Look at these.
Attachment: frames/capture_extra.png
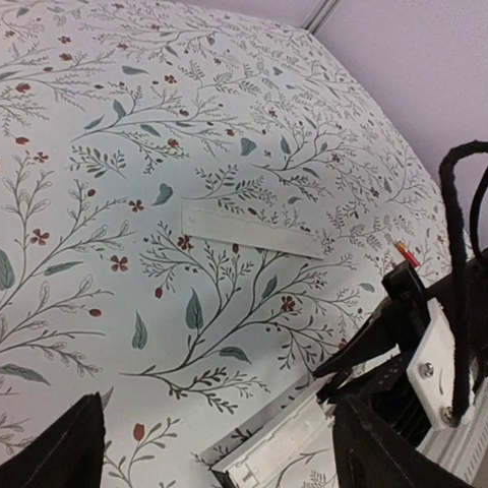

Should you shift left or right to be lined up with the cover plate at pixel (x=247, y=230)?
right
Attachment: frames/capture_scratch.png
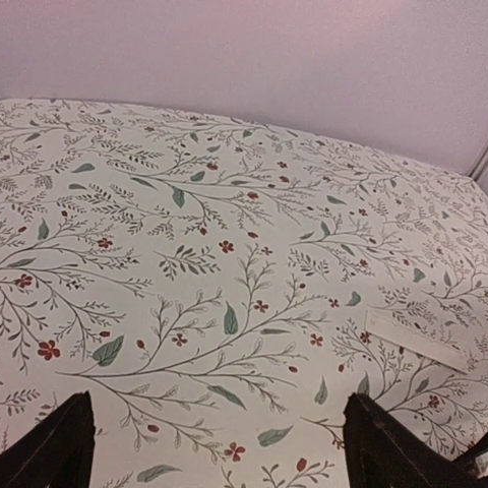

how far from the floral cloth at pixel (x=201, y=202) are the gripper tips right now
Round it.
about 33 centimetres
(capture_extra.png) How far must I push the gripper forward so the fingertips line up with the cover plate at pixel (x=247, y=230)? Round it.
about 22 centimetres
